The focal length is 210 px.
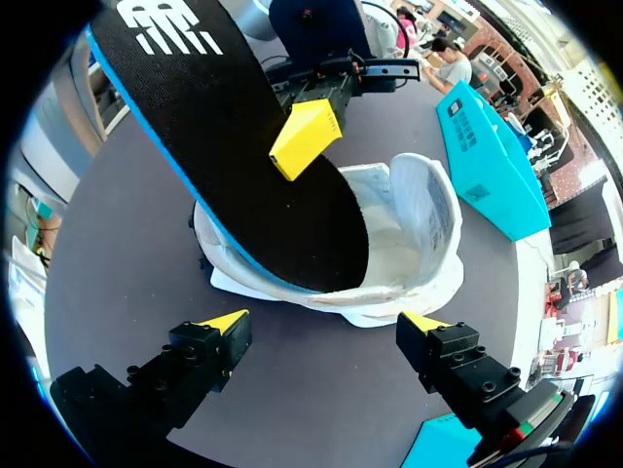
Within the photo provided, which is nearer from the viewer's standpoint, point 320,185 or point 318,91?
point 318,91

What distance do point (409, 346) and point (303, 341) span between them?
0.126m

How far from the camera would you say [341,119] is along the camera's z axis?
0.098m

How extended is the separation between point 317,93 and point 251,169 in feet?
0.189

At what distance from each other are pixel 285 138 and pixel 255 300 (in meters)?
0.156

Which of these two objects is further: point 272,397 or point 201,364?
point 272,397

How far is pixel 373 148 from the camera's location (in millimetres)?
301

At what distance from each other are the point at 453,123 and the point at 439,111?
11.5 centimetres

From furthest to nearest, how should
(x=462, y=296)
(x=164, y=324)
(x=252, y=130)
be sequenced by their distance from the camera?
1. (x=462, y=296)
2. (x=164, y=324)
3. (x=252, y=130)

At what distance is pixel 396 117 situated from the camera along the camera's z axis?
0.362 meters

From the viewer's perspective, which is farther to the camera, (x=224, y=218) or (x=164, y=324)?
(x=164, y=324)

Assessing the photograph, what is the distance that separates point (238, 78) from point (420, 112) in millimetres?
519

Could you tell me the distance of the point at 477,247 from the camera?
320 millimetres

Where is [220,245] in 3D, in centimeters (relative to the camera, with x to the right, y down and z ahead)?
(-5.8, 0.3, 10.3)

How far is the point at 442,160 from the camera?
0.366 metres

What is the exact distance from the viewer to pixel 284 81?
0.405 feet

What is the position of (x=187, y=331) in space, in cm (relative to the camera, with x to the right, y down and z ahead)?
(-5.3, 3.5, 6.0)

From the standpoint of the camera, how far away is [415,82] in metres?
0.508

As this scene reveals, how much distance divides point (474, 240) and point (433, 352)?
0.356 meters

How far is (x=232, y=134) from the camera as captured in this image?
66mm

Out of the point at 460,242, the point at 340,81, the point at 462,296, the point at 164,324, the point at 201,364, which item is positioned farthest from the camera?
the point at 460,242

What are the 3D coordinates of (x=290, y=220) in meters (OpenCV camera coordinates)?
(-0.017, -0.009, 0.100)

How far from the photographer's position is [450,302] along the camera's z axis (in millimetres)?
259
